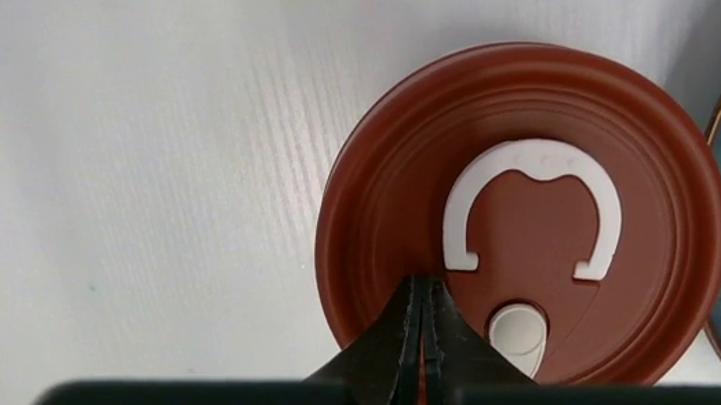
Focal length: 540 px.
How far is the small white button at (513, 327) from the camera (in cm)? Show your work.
True size ≈ 1.7 cm
Endpoints: (497, 313), (543, 352)
Apparent size = sqrt((543 - 497)^2 + (352 - 313)^2) = 60 px
Depth = focal length * true size / apparent size = 540 * 1.7 / 60 = 15.3 cm
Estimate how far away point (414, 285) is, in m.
0.14
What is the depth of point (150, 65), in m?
0.19
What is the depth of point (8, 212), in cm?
21.0
